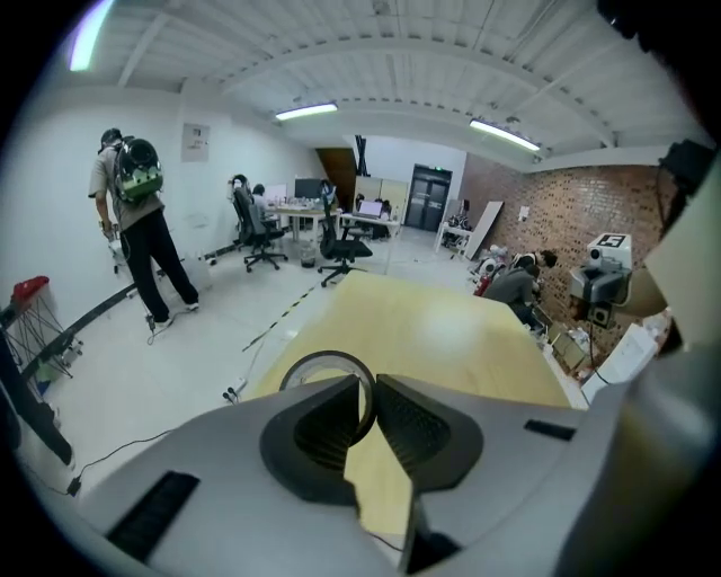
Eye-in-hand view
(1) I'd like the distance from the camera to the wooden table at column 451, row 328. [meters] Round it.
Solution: 0.4
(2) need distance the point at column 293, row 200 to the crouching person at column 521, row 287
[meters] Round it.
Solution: 3.6
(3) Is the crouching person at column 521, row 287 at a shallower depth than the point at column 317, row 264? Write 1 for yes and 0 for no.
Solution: 1
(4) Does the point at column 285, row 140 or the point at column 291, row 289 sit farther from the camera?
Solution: point at column 285, row 140
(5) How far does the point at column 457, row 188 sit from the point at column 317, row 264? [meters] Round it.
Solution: 7.1
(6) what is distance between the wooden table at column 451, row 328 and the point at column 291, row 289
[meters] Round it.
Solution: 1.8
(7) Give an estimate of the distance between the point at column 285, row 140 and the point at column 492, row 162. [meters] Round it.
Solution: 6.1
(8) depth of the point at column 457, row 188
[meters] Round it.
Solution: 6.1
